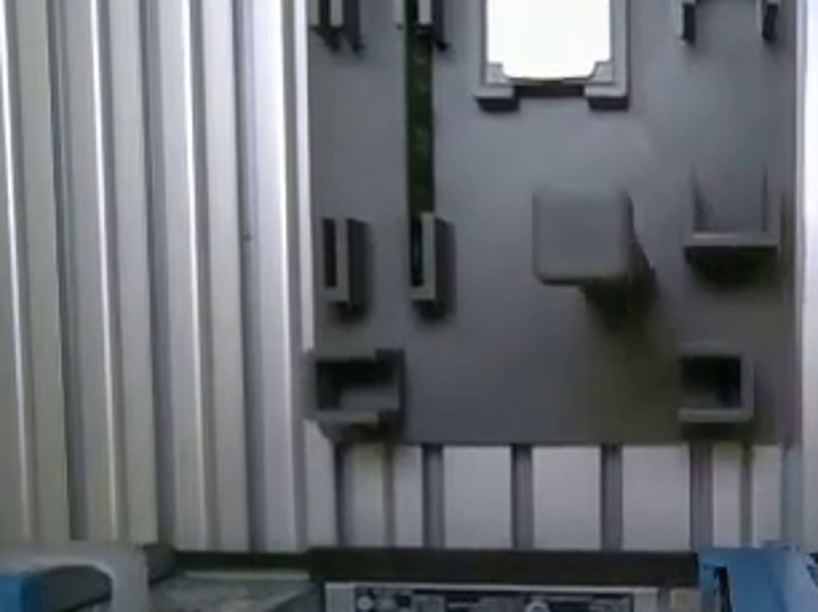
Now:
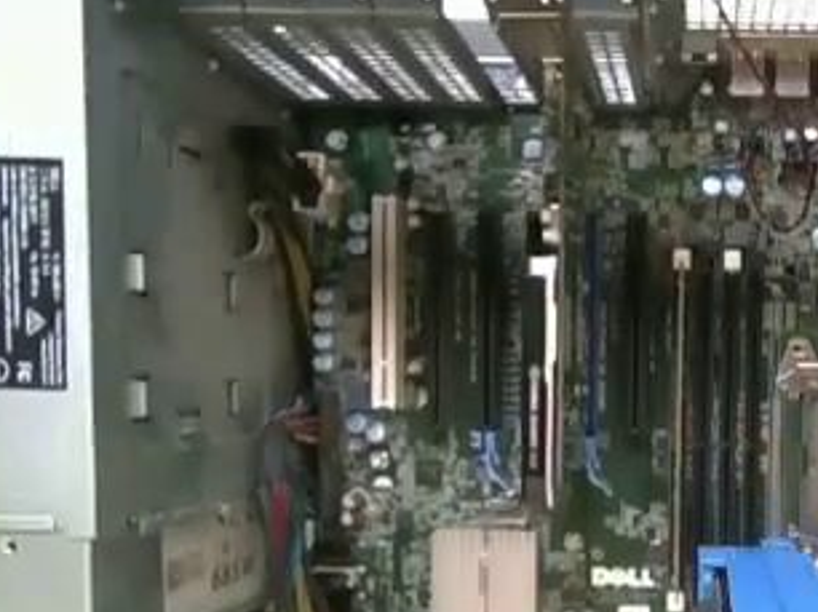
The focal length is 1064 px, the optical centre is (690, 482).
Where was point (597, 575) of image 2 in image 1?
out of view
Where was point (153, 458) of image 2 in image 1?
out of view
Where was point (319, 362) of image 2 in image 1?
out of view
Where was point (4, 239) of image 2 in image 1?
out of view
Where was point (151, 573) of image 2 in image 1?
out of view
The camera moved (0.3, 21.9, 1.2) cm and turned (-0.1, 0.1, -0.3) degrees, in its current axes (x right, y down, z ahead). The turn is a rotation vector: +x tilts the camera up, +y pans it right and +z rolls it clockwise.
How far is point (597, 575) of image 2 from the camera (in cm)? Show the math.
Same point in image 1: out of view, so can't triangulate
Depth by eye ≈ 44.9 cm
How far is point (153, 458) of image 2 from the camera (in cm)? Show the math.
Same point in image 1: out of view, so can't triangulate
Depth by eye ≈ 33.3 cm
